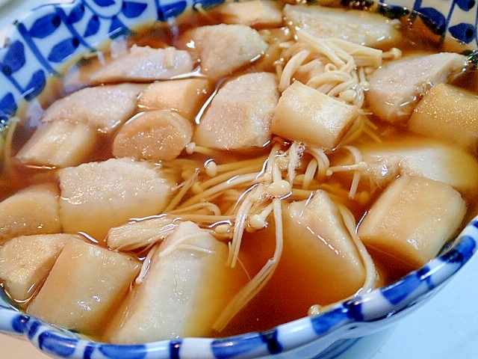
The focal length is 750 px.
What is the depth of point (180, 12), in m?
0.354
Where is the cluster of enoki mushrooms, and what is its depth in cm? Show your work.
Location: (275, 168)
Edges: (139, 283), (370, 49)
Apparent span = √((370 - 139)² + (283 - 49)²) = 329 px
True span ≈ 11.6 cm
Depth = focal length · true span / apparent span = 750 · 11.6 / 329 = 26.4 cm
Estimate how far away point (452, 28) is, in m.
0.300
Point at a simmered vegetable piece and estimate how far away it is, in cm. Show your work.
Location: (178, 290)
Edges: (126, 342), (225, 244)
Apparent span = √((225 - 126)² + (342 - 244)²) = 139 px
True span ≈ 4.3 cm
Depth = focal length · true span / apparent span = 750 · 4.3 / 139 = 23.2 cm
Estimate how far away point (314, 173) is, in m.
0.261
